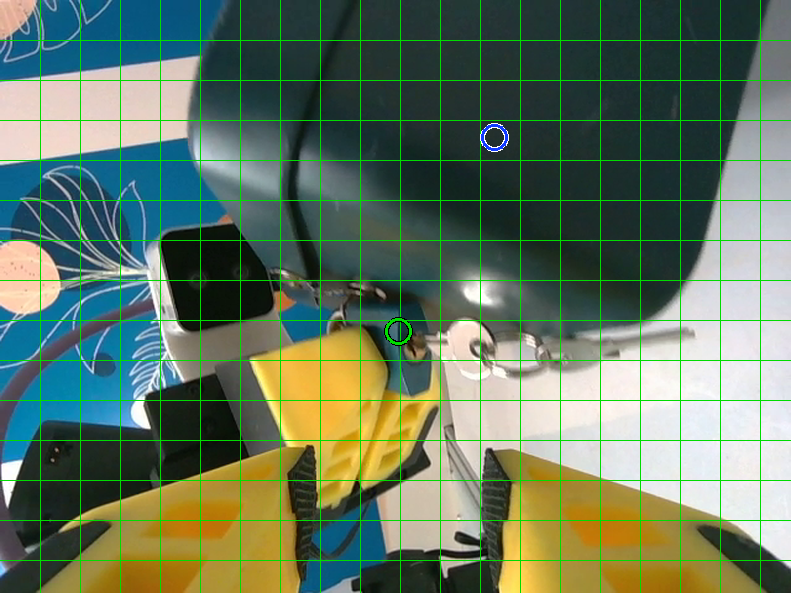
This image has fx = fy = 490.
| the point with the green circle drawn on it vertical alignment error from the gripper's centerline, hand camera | Up 9 millimetres |
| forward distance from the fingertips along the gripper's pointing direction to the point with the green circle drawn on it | 36 millimetres |
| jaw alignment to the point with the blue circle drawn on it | Right 12 millimetres; up 63 millimetres |
